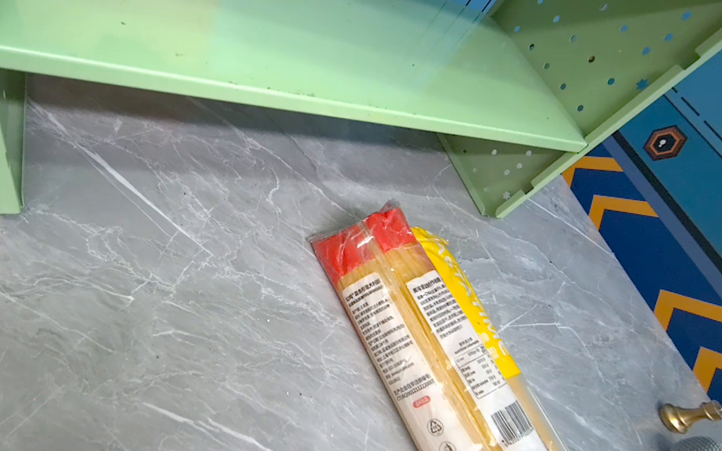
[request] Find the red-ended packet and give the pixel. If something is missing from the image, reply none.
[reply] x=390, y=331
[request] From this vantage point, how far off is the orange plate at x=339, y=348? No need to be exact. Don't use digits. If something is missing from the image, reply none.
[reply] none
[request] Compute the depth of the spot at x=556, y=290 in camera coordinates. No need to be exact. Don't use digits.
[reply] fifty-three centimetres
